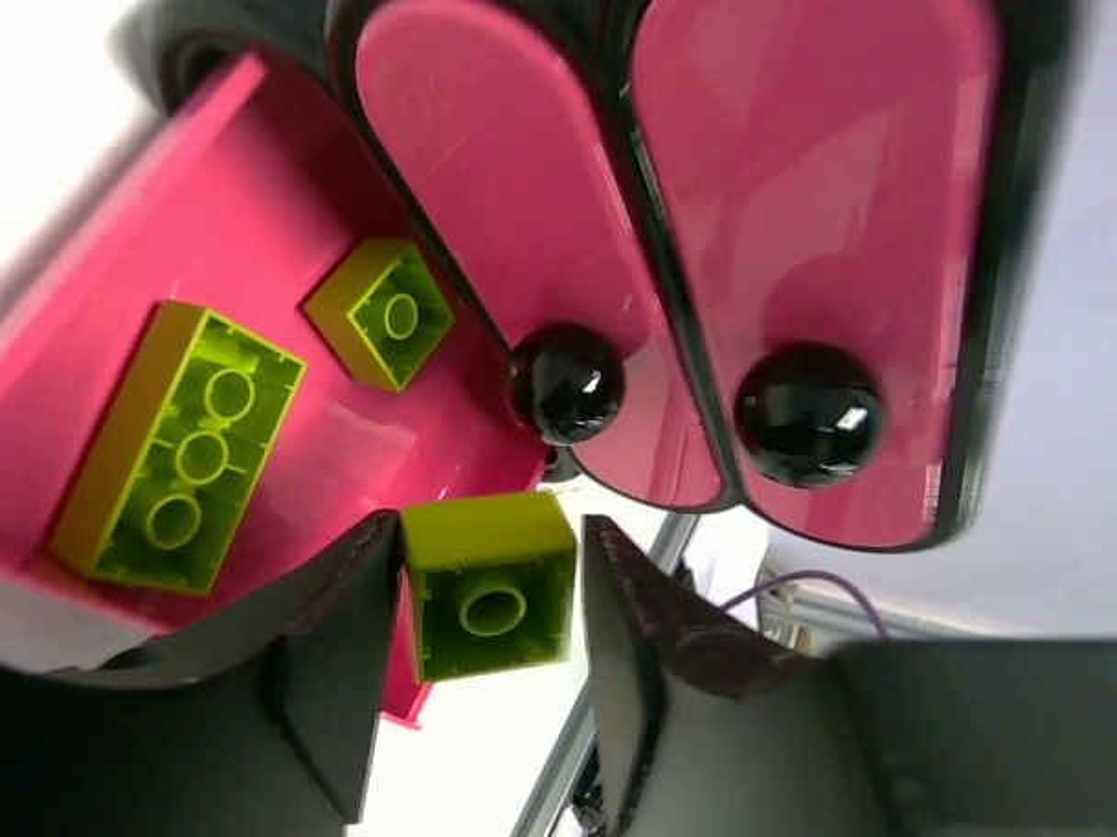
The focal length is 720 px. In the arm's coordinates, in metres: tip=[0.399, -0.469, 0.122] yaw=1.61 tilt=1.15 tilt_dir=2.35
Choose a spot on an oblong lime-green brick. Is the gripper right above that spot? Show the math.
Oblong lime-green brick: pixel (177, 450)
Spot straight below the gripper: (489, 528)
Error right in the picture: about -0.024 m
Error up in the picture: about 0.013 m
Picture right, in the arm's axes = (cos(yaw), sin(yaw)) = (cos(1.61), sin(1.61)) = (-0.039, 0.999)
Picture up, in the arm's axes = (-sin(yaw), cos(yaw)) = (-0.999, -0.039)
Move = error right * picture right + error up * picture up = -0.024 * (-0.039, 0.999) + 0.013 * (-0.999, -0.039) = (-0.012, -0.024) m
Target = tip + move = (0.399, -0.469) + (-0.012, -0.024) = (0.387, -0.493) m
Length of the move = sqrt((-0.012)^2 + (-0.024)^2) = 0.027 m
Lined up (within 0.02 m)? 0.027 >= 0.02, so no
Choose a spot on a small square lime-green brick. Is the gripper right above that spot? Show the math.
Small square lime-green brick: pixel (383, 311)
Spot straight below the gripper: (489, 528)
Error right in the picture: about 0.040 m (measured in the arm's xy plane; from this camera angle, the point appears left of the landing spot)
Error up in the picture: about 0.042 m
Picture right, in the arm's axes = (cos(yaw), sin(yaw)) = (cos(1.61), sin(1.61)) = (-0.039, 0.999)
Picture up, in the arm's axes = (-sin(yaw), cos(yaw)) = (-0.999, -0.039)
Move = error right * picture right + error up * picture up = 0.040 * (-0.039, 0.999) + 0.042 * (-0.999, -0.039) = (-0.044, 0.038) m
Target = tip + move = (0.399, -0.469) + (-0.044, 0.038) = (0.355, -0.431) m
Length of the move = sqrt((-0.044)^2 + 0.038^2) = 0.058 m
Lined up (within 0.02 m)? 0.058 >= 0.02, so no
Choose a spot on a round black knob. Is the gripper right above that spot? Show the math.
Round black knob: pixel (564, 384)
Spot straight below the gripper: (489, 528)
Error right in the picture: about 0.034 m
Error up in the picture: about 0.026 m
Picture right, in the arm's axes = (cos(yaw), sin(yaw)) = (cos(1.61), sin(1.61)) = (-0.039, 0.999)
Picture up, in the arm's axes = (-sin(yaw), cos(yaw)) = (-0.999, -0.039)
Move = error right * picture right + error up * picture up = 0.034 * (-0.039, 0.999) + 0.026 * (-0.999, -0.039) = (-0.027, 0.033) m
Target = tip + move = (0.399, -0.469) + (-0.027, 0.033) = (0.372, -0.436) m
Length of the move = sqrt((-0.027)^2 + 0.033^2) = 0.043 m
Lined up (within 0.02 m)? 0.043 >= 0.02, so no
